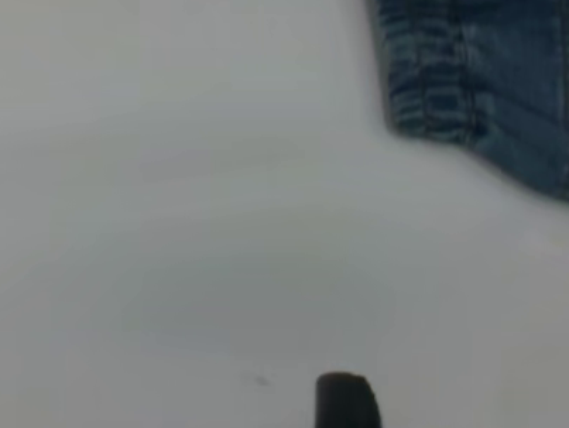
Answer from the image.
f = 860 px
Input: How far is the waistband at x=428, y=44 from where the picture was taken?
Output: I'd estimate 47.0 centimeters.
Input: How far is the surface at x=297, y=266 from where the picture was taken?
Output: I'd estimate 42.6 centimeters.
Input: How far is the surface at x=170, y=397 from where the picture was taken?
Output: I'd estimate 38.6 centimeters.
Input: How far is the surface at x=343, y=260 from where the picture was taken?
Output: I'd estimate 42.9 centimeters.
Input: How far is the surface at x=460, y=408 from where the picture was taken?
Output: I'd estimate 39.1 centimeters.
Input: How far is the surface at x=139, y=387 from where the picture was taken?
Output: I'd estimate 38.8 centimeters.
